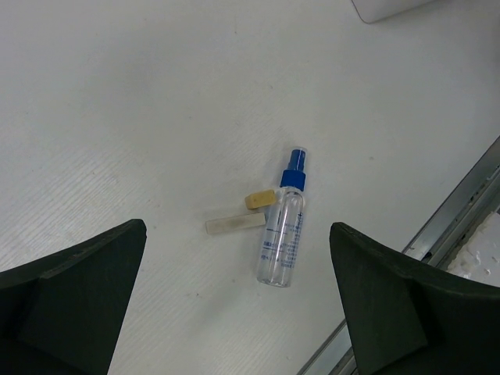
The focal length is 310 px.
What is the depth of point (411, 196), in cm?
33.0
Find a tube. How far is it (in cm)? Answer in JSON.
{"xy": [283, 234], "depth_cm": 27.5}
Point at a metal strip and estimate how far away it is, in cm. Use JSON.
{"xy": [461, 211], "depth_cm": 34.5}
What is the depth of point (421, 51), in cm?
35.3
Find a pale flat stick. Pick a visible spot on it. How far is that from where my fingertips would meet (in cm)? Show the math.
Where the fingertips would meet: pixel (235, 227), depth ≈ 14.9 cm
Pale flat stick: pixel (234, 224), depth ≈ 27.5 cm
Ahead = object depth - fingertip depth = 27.5 - 14.9 = 12.6 cm
Right of the fingertips ≈ -0.5 cm
Down from the fingertips ≈ 1.2 cm
Total distance = √(ahead² + right² + down²) = √(12.6² + (-0.5)² + 1.2²) = 12.7 cm
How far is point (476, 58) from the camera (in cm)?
36.6
